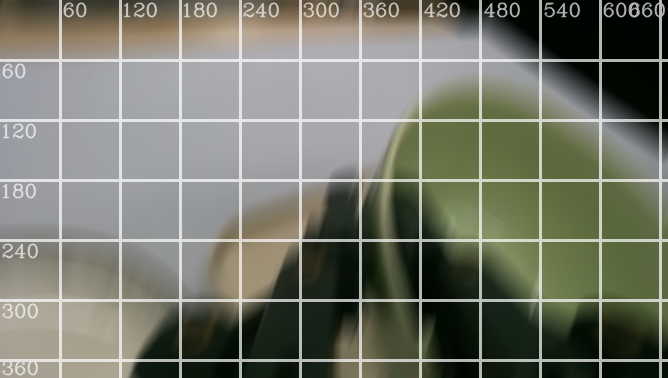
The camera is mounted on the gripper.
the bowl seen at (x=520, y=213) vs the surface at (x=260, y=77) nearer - The bowl seen at (x=520, y=213).
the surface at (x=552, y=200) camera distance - 12.4 cm.
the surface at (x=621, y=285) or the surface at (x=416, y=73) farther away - The surface at (x=416, y=73).
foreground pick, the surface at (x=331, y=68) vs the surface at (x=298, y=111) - The surface at (x=298, y=111).
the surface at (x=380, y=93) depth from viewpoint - 37.4 cm.
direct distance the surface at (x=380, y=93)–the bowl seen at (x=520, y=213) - 26.7 cm.
